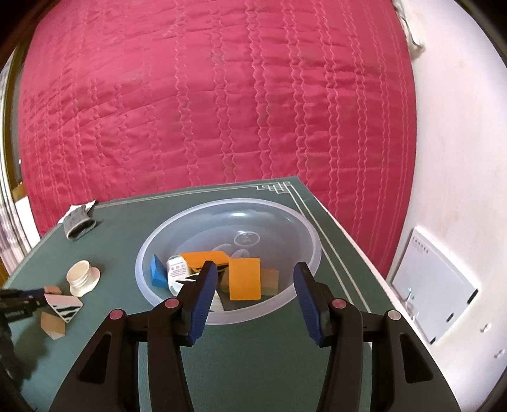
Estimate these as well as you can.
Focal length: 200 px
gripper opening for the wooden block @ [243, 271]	30 millimetres
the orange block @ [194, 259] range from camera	201 millimetres
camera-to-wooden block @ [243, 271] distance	177 millimetres
